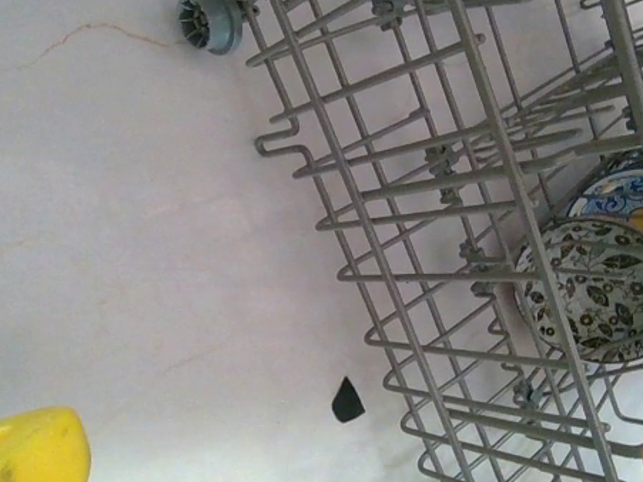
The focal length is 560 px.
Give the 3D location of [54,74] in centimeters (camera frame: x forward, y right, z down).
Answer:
(25.3, -11.8, -7.4)

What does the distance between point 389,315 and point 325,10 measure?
0.190 m

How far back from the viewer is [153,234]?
10.83 inches

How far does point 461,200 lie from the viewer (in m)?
0.368

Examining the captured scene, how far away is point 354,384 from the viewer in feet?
1.129

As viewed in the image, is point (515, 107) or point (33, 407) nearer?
point (33, 407)

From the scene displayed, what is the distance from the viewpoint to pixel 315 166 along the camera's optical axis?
0.961 feet

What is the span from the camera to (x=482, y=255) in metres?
0.379

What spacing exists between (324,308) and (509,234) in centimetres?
16.9

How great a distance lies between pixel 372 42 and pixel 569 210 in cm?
22.5

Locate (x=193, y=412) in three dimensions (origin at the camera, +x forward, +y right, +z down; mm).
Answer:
(281, -63, 84)

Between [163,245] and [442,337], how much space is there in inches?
7.22

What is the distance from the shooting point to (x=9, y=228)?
239mm

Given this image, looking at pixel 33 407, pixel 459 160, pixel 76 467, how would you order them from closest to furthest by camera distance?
1. pixel 76 467
2. pixel 33 407
3. pixel 459 160

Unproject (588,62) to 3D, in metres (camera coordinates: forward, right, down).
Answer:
(0.506, 0.251, -0.168)

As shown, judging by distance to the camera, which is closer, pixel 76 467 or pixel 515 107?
pixel 76 467

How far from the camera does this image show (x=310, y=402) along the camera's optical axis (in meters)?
0.324

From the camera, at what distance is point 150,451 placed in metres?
0.267

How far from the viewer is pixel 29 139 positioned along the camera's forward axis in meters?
0.246

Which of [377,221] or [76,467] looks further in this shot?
[377,221]

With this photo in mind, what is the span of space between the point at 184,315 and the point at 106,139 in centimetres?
9.2

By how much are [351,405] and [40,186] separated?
0.684 feet

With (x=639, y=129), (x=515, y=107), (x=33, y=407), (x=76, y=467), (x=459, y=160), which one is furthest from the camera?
(x=515, y=107)
